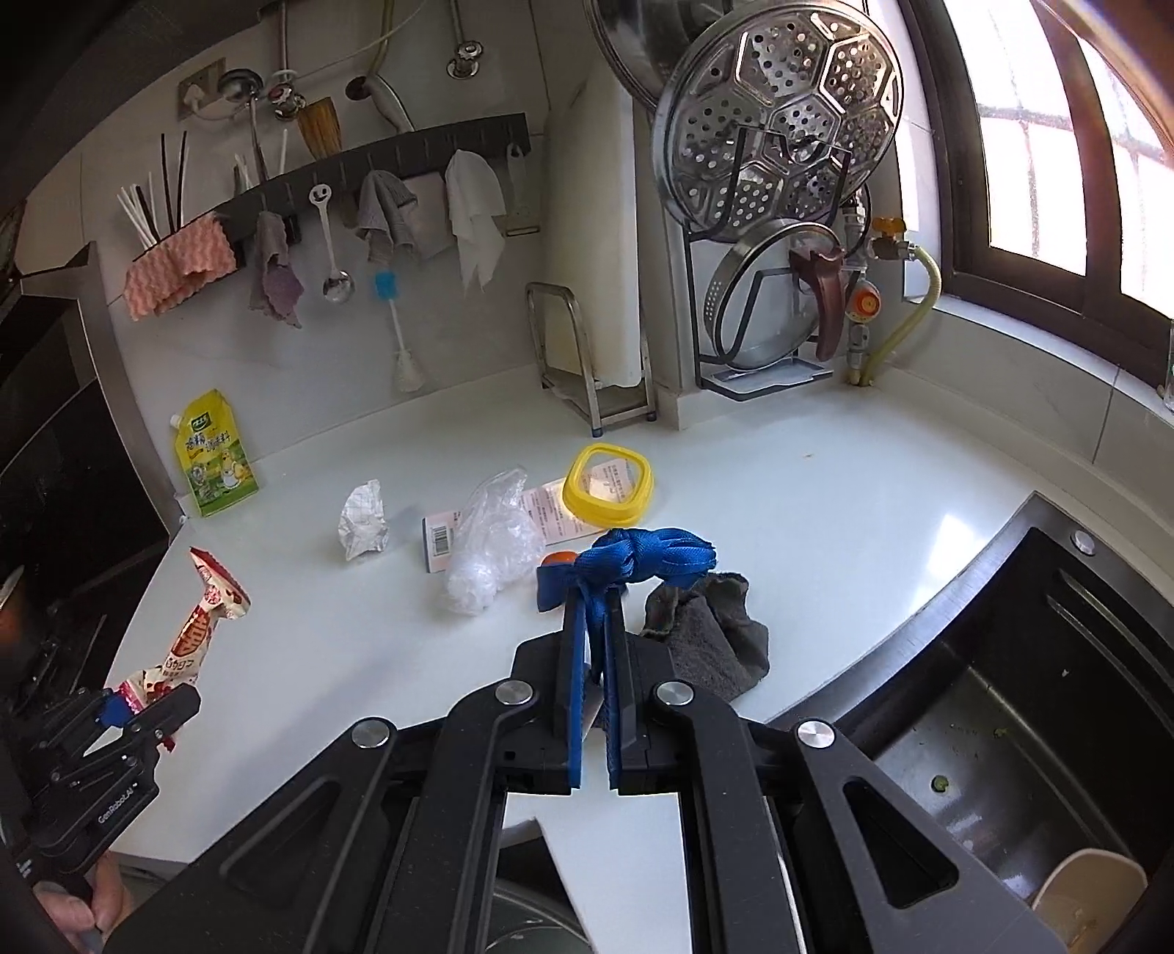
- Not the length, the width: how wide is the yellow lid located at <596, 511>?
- Looks like 7cm.
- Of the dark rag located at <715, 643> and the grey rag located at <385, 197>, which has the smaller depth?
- The dark rag sits closer.
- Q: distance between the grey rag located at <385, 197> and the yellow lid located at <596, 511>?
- About 46cm, straight-line.
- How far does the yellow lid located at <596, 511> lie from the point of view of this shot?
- 35cm, roughly.
